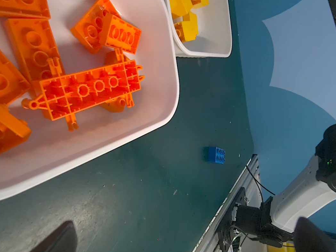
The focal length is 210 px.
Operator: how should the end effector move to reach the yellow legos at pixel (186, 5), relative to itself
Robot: 9 mm right, 62 mm up and 343 mm forward
